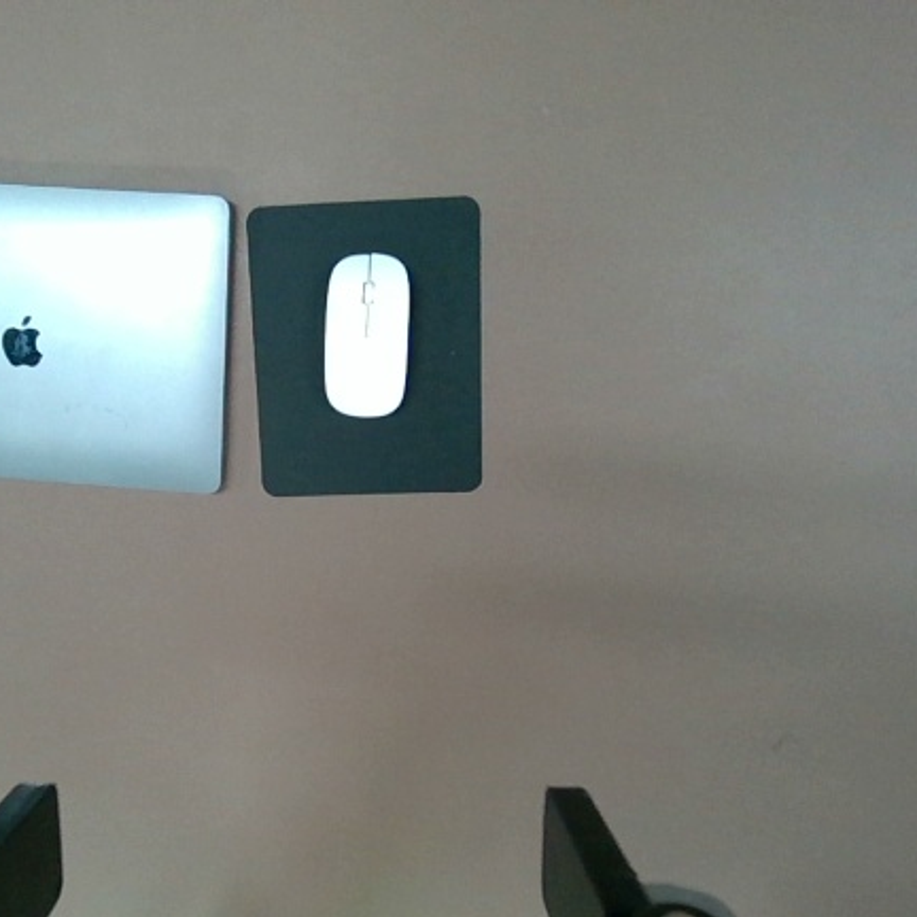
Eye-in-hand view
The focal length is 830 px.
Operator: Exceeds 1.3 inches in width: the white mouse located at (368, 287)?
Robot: Yes.
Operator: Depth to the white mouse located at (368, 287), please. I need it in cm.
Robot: 57.2 centimetres or so.
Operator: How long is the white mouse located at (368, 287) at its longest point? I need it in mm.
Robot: I'd guess 114 millimetres.
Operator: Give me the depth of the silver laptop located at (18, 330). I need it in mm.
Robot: The camera is 604 millimetres from the silver laptop located at (18, 330).
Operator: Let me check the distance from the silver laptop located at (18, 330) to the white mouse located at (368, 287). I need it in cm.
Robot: Estimated: 26.1 centimetres.
